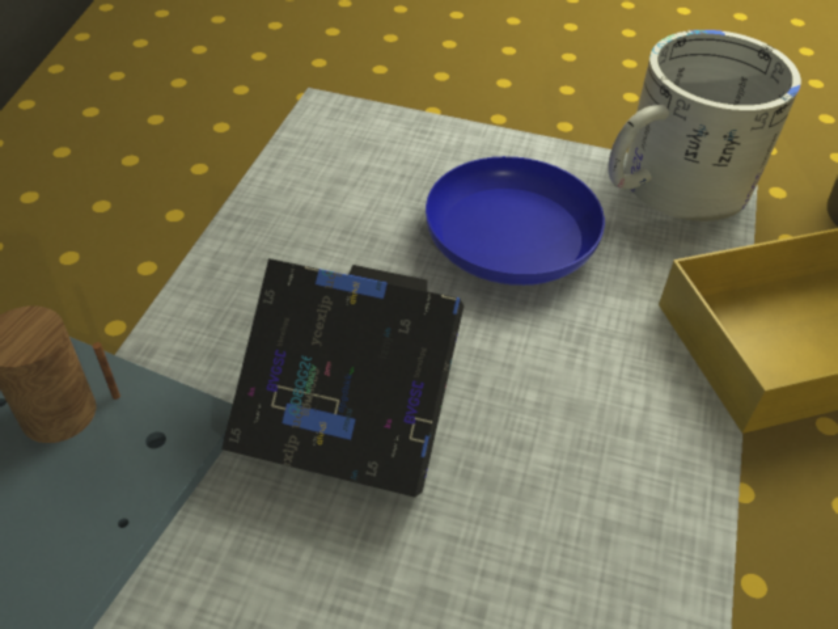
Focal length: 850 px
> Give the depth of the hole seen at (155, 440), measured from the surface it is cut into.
~0.8 cm
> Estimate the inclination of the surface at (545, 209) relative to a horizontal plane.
~0 degrees
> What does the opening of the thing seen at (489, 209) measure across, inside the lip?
~11.7 cm
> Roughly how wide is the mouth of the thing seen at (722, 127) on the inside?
~8.9 cm
